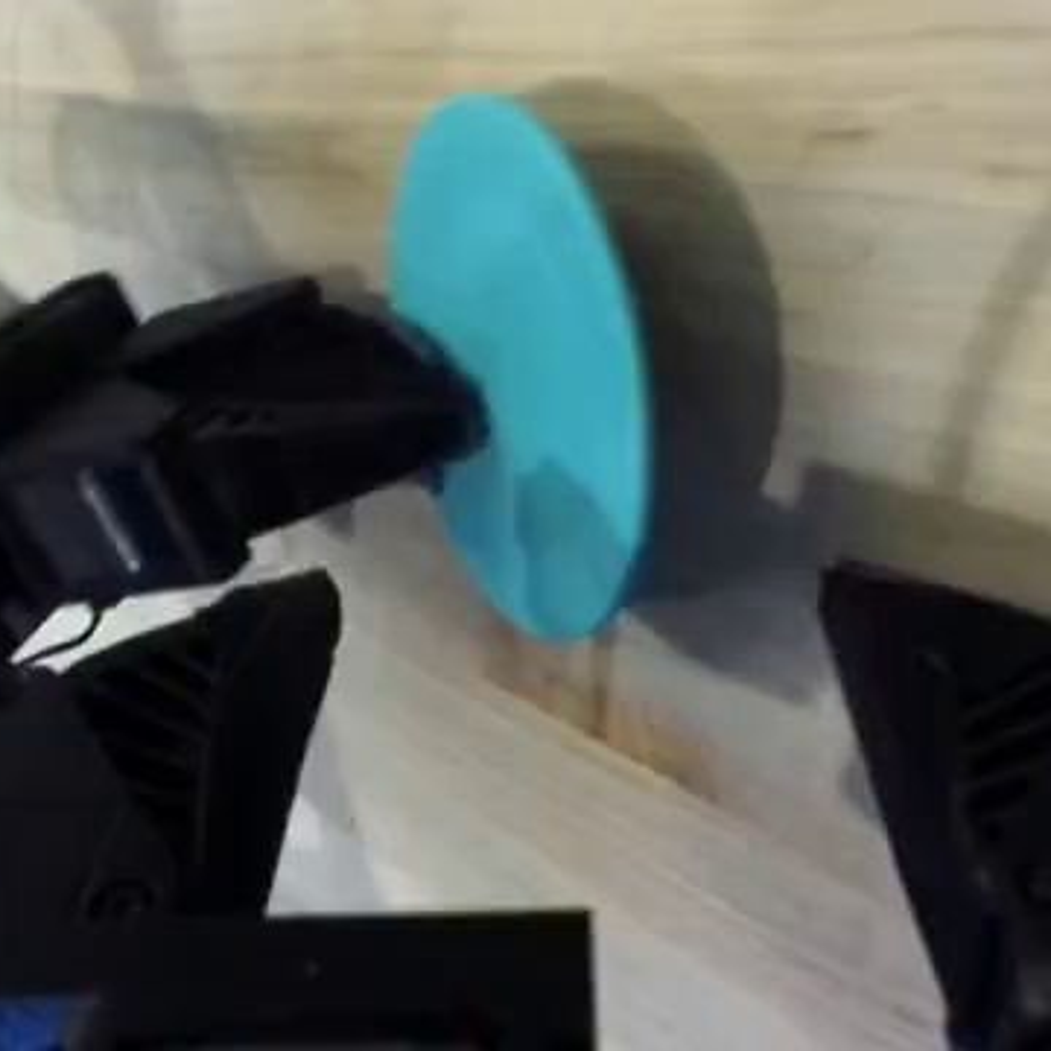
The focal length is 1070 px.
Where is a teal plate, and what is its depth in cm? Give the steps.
Pixel: (512, 290)
Edge pixels: (465, 96), (586, 631)
Size in pixels = √((586 - 465)² + (631 - 96)²) = 549 px
True size ≈ 10.9 cm
Distance from the camera = focal length · true size / size in pixels = 1070 · 10.9 / 549 = 21.2 cm
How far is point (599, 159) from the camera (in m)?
0.223
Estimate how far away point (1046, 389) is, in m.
0.173
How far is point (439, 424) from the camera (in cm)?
23.9
